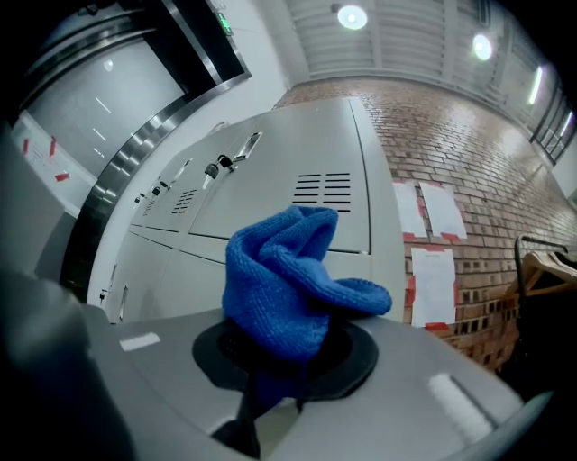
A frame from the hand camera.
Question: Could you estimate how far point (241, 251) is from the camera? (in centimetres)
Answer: 6.9 centimetres

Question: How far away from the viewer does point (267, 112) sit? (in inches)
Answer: 14.3 inches

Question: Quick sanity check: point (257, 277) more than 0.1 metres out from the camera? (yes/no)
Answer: no

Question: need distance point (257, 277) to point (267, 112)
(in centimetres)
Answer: 51.2 centimetres

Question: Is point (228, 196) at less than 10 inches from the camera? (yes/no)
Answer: yes

